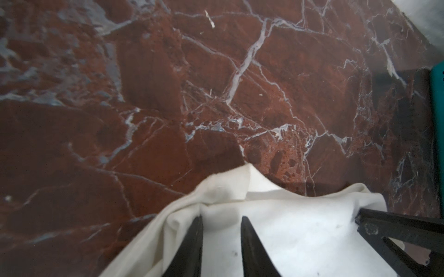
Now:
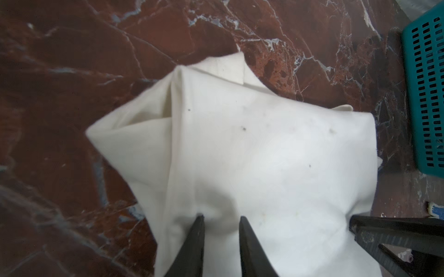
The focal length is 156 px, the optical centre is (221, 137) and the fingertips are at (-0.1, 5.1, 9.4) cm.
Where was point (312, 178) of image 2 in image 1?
out of view
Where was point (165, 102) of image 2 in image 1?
[157, 248]
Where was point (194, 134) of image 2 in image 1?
out of view
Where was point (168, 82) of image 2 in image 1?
[160, 227]
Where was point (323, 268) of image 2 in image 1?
out of view
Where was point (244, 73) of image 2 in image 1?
[249, 183]
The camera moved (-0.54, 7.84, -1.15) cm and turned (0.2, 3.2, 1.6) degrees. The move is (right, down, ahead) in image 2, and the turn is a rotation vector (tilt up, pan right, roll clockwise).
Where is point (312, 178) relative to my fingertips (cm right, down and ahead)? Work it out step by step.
Same point in image 1: out of view, so can't triangulate
Depth ≈ 12.8 cm
Right of the camera ≈ 7.5 cm
Down from the camera ≈ 3.2 cm
From the fingertips = (right, down, depth) − fingertips = (7.5, 3.2, 12.8) − (-0.1, 5.1, 9.4) = (7.6, -1.9, 3.4) cm
Is that point where the fingertips would close? no
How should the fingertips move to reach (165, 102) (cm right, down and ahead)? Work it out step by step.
Same point in image 1: (157, 248)
Lens distortion: small
Without the rotation = (157, 248) rotated by (-0.2, -3.2, -1.6) degrees = (150, 253)
Parallax in y = 253 − 102 = 151 px
Pixels from centre = 253 − 137 = 116 px
Depth = (focal length × move down − pixels from centre × move ahead) / parallax = (156 × 7.84 − 116 × (-1.15)) / 151 = (1223.04 − (-133.4)) / 151 = 1356.44 / 151 = 9.0 cm
Right of the camera = (x − centre x) × depth / focal length = (165 − 221) × 9.0 / 156 = -3.2 cm
Down from the camera = (y − centre y) × depth / focal length = (102 − 137) × 9.0 / 156 = -2.0 cm
From the fingertips = (right, down, depth) − fingertips = (-3.2, -2.0, 9.0) − (-0.1, 5.1, 9.4) = (-3.1, -7.1, -0.4) cm
Is that point where the fingertips would close? no
